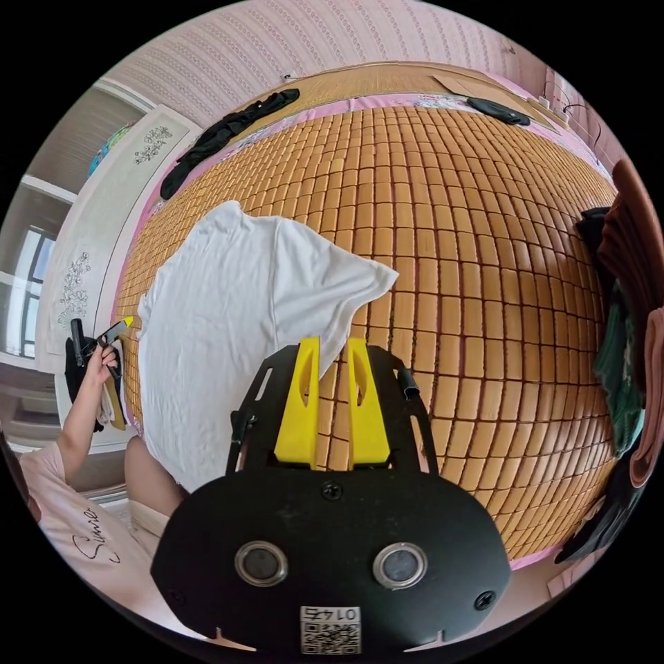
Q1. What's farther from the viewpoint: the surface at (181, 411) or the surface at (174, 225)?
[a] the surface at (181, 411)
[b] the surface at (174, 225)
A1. b

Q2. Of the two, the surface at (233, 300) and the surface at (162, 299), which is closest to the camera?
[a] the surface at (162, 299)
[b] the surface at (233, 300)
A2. b

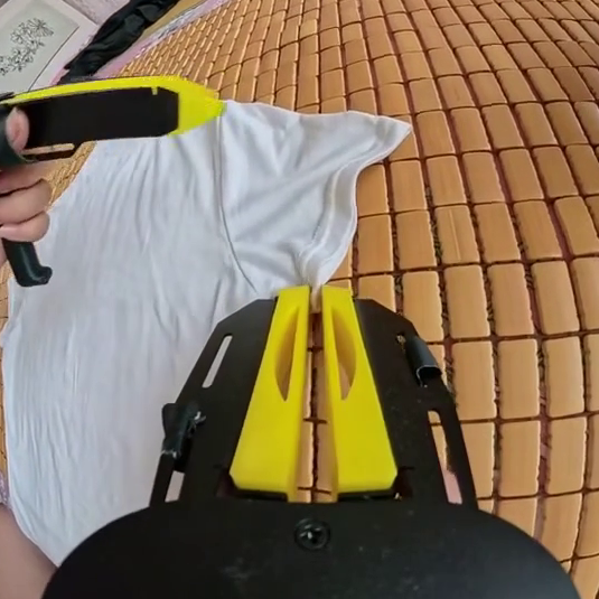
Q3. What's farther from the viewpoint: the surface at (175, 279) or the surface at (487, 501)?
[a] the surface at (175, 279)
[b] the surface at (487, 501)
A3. a

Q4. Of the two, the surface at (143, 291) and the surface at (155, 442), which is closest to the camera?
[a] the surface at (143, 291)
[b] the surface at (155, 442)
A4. b

